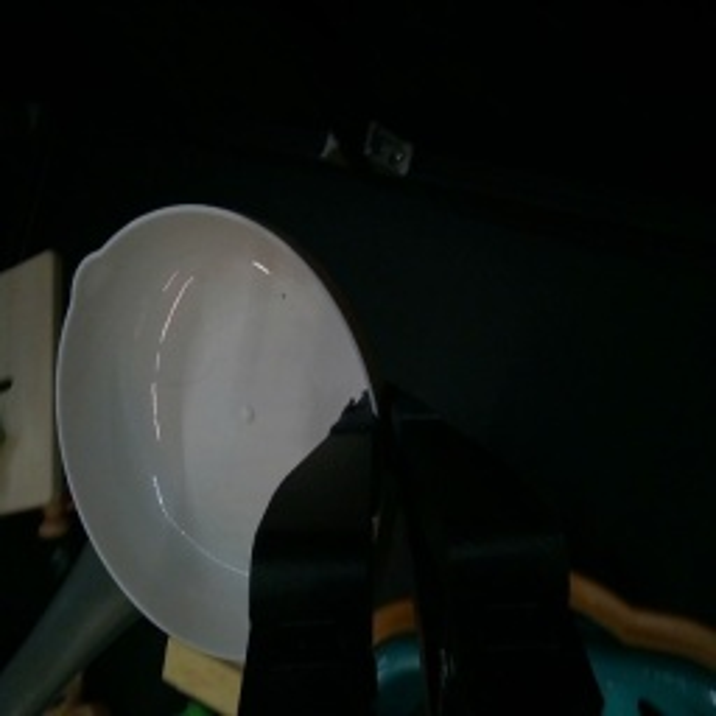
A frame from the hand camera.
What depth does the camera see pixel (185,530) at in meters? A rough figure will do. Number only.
0.17
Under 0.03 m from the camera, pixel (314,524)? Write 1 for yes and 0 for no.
0
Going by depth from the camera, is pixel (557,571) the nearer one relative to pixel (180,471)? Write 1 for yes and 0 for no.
1
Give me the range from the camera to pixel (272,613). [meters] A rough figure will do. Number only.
0.07
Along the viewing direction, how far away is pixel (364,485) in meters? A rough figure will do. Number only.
0.09
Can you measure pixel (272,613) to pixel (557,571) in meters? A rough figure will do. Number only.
0.05
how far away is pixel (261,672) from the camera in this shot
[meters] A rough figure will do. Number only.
0.07
